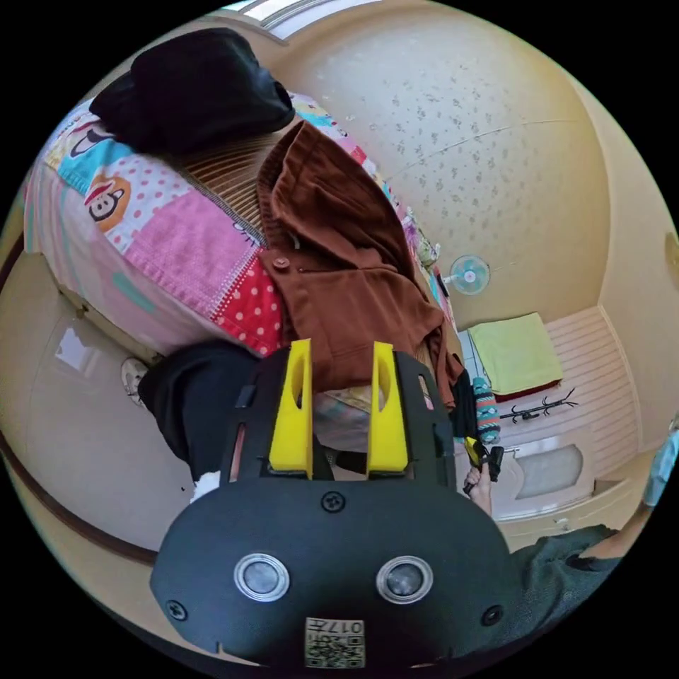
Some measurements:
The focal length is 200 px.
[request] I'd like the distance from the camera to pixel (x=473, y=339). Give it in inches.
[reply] 95.9
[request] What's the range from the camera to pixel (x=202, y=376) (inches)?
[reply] 7.4
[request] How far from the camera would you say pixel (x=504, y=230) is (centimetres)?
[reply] 141.8
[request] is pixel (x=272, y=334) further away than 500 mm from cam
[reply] No.
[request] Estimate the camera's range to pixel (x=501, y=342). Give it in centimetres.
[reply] 218.8
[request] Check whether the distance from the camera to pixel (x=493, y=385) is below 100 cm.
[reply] No.
